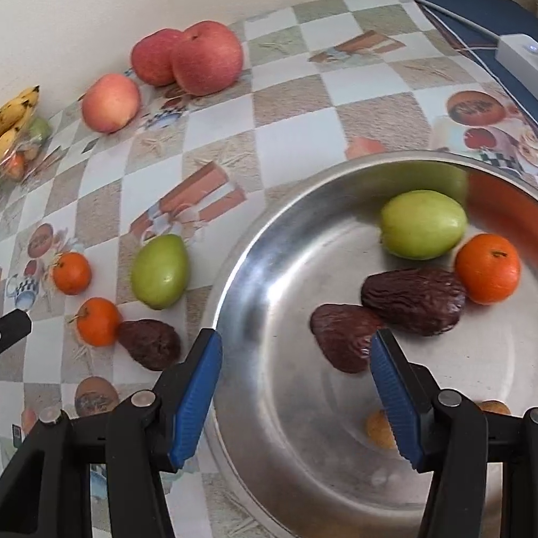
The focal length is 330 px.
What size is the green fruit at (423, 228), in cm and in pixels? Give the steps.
Physical size ≈ 3.8 cm
Opposite edges: (421, 189), (426, 260)
Size in the image = √((426 - 421)² + (260 - 189)²) = 71 px
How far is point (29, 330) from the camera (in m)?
0.159
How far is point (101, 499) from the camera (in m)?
0.155
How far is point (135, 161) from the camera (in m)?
0.271
